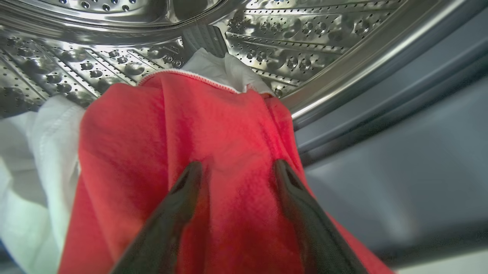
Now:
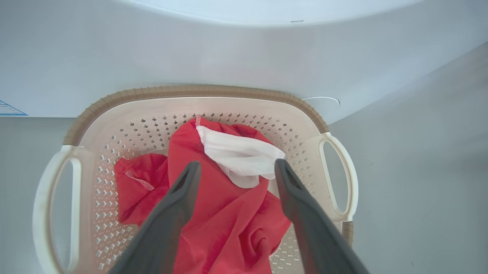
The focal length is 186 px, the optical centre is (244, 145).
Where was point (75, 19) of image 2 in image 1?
out of view
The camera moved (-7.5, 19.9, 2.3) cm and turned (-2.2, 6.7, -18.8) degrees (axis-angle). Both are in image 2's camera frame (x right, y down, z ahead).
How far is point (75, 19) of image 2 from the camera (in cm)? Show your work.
Match in image 1: out of view, so can't triangulate
Depth by eye: about 15.6 cm
